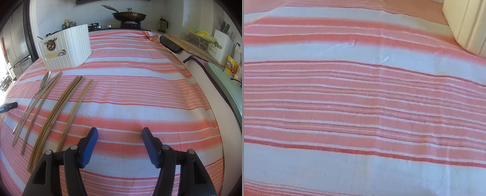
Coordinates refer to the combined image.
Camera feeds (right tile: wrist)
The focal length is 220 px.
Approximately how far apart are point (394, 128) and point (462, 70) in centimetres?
9.4

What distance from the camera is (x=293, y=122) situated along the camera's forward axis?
13.6 cm

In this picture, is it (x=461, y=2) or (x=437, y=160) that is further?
(x=461, y=2)

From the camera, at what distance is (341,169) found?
0.380 feet

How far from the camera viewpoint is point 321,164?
0.117m

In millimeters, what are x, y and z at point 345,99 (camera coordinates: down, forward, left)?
(1, 152, 13)

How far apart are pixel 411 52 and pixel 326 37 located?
3.16 inches

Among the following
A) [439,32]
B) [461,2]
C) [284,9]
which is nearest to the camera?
[461,2]

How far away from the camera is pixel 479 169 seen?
0.119 meters

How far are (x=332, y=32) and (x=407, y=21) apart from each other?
0.086 meters

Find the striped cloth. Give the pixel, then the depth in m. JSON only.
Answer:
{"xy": [315, 105], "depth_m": 0.147}

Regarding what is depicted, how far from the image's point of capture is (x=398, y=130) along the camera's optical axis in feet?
0.445

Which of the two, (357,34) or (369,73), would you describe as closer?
(369,73)

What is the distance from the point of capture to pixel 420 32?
0.223 m

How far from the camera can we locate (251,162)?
0.375 ft

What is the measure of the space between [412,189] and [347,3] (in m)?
0.232

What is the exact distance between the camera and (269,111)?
0.467ft

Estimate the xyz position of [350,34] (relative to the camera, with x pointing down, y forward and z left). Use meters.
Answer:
(-0.063, 0.209, 0.013)
